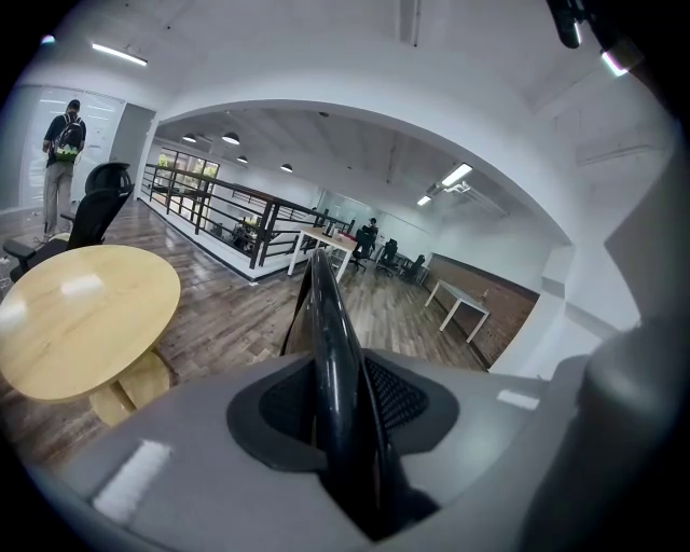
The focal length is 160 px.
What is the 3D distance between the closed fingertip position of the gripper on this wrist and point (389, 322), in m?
2.348

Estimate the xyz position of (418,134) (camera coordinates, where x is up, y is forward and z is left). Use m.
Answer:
(1.342, 1.200, -0.759)

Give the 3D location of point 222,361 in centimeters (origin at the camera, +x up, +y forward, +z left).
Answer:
(-57.0, 83.2, 75.1)

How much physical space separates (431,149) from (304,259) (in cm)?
386.5

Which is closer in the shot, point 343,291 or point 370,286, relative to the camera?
point 343,291

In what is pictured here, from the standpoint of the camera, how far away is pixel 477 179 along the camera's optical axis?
8.703 feet

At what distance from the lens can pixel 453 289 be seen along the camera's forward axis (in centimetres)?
303.1

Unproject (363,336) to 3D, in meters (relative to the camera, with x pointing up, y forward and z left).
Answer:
(-0.710, 1.718, -0.260)

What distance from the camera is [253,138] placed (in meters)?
4.815

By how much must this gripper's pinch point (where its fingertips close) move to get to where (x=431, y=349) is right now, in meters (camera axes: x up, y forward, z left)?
(-1.010, 1.837, -1.250)

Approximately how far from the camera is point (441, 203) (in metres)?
4.861

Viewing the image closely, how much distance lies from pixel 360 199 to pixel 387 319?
173.29 inches

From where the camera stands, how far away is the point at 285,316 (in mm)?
1520

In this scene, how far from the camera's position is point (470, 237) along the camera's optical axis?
376.4cm

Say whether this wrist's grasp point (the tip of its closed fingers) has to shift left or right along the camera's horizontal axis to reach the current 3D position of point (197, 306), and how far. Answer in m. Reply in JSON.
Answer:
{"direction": "left", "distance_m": 1.206}

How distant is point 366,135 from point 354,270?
3682 mm

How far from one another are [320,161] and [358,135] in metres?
2.029

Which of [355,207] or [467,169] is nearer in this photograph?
[467,169]

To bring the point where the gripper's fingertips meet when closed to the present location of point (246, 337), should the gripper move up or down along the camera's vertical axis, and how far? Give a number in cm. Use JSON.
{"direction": "down", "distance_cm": 44.4}

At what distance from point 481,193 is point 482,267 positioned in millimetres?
1603

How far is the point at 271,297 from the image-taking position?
1717mm

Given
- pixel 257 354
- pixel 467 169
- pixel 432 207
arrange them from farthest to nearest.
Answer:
pixel 432 207, pixel 467 169, pixel 257 354

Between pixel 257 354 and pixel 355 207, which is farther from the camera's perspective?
pixel 355 207

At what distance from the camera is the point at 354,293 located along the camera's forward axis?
2752 millimetres

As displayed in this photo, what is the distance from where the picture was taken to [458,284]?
367.2 centimetres

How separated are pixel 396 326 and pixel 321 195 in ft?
16.649

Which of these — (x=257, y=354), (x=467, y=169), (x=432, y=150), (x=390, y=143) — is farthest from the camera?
(x=390, y=143)
